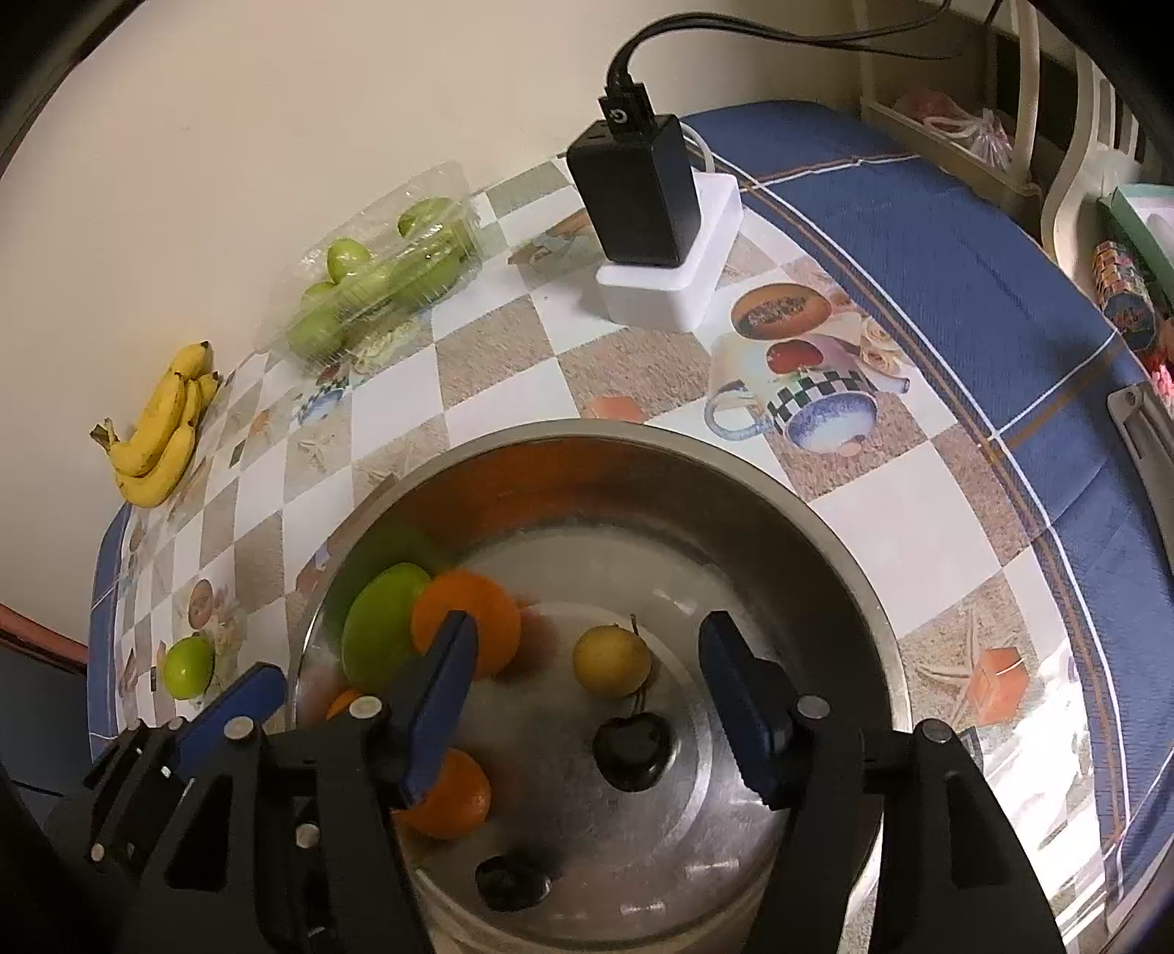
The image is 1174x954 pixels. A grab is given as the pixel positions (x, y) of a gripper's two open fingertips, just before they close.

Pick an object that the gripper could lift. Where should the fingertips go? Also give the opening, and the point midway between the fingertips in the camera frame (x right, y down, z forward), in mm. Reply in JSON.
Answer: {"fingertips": [[569, 655], [669, 666]], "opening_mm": 35, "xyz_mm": [11, 53, 147]}

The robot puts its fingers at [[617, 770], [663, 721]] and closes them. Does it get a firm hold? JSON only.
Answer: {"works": false, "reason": "too_narrow"}

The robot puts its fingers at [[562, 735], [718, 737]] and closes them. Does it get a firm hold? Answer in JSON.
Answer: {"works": true}

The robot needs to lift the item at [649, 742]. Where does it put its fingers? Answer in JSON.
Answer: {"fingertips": [[591, 793], [690, 693]]}

